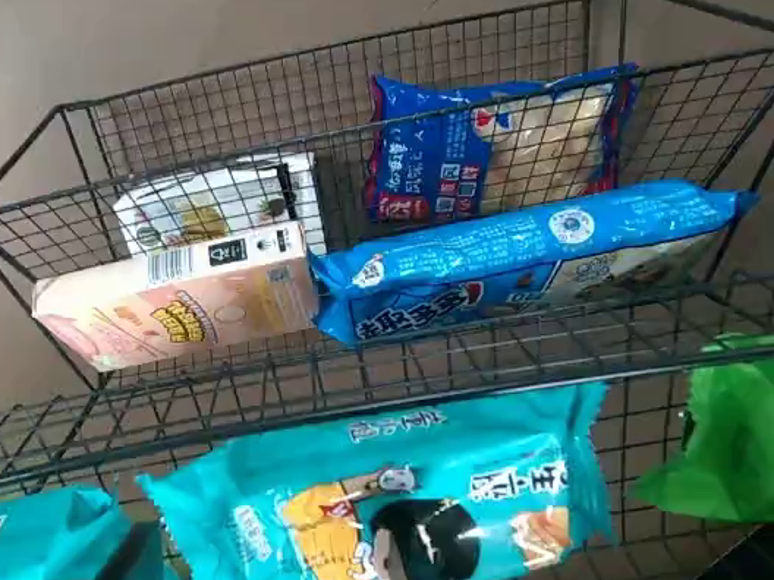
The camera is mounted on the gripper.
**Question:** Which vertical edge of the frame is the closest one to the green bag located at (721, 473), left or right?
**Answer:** right

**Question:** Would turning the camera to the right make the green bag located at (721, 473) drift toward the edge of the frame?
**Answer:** no

